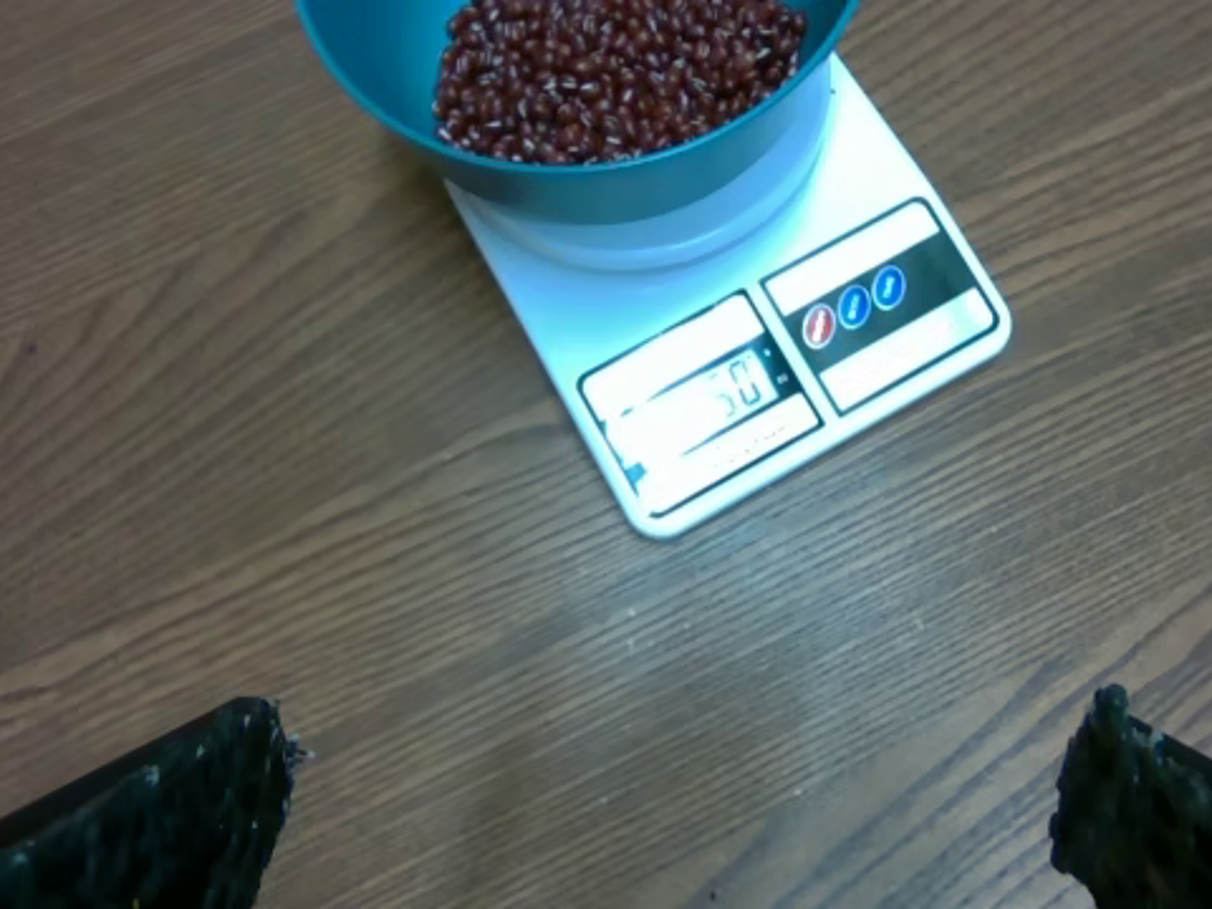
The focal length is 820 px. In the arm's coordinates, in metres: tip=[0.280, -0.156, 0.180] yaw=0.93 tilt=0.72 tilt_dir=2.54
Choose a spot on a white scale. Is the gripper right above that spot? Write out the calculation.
White scale: at (743, 324)
Spot straight below the gripper: (701, 706)
Gap right in the image ≈ 0.015 m
Gap up in the image ≈ 0.127 m
Image right, in the arm's axes = (cos(yaw), sin(yaw)) = (cos(0.93), sin(0.93)) = (0.598, 0.802)
Image up, in the arm's axes = (-sin(yaw), cos(yaw)) = (-0.802, 0.598)
Move = gap right · image right + gap up · image up = 0.015 · (0.598, 0.802) + 0.127 · (-0.802, 0.598) = (-0.093, 0.088) m
Goal = tip + move = (0.280, -0.156) + (-0.093, 0.088) = (0.187, -0.068) m
Length of the move = √((-0.093)² + 0.088²) = 0.128 m
Lined up (within 0.02 m)? 0.128 ≥ 0.02, so no
